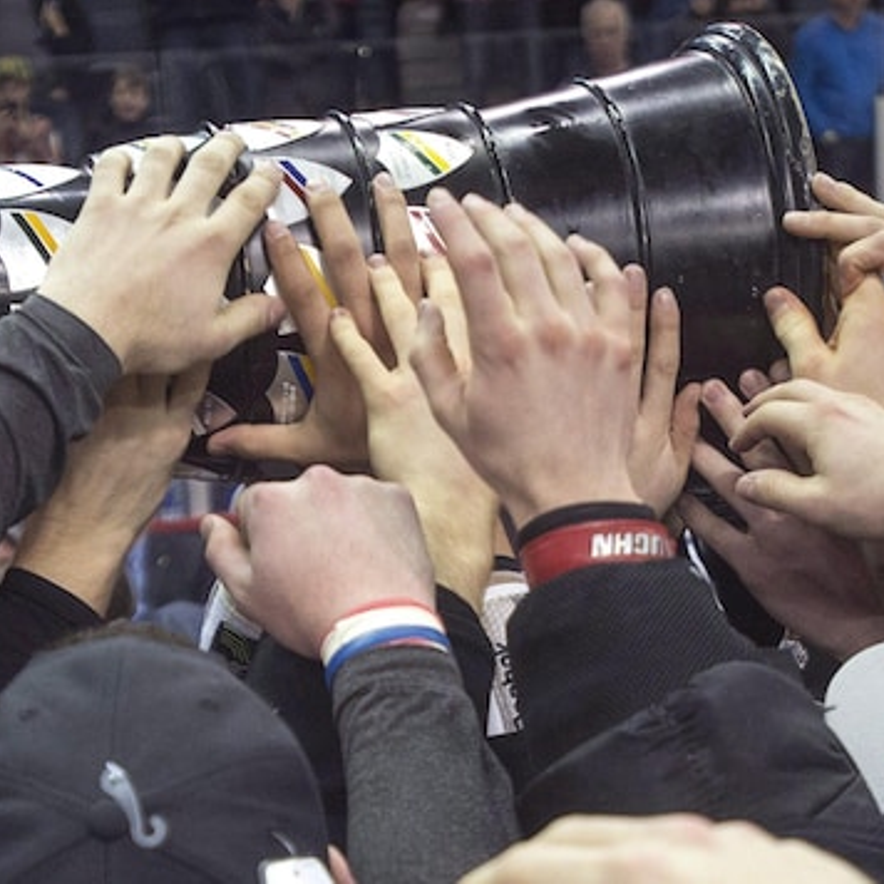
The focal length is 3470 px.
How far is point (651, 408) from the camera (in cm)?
219.2
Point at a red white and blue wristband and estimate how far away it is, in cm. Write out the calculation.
Position in the image: (381, 631)
Edge pixels: (321, 649), (440, 619)
Apparent size = √((440 − 321)² + (649 − 619)²) = 123 px
True size ≈ 6.5 cm
Depth = focal length × true size / apparent size = 3470 × 6.5 / 123 = 183.4 cm
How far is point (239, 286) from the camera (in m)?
2.199
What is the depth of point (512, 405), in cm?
184.1
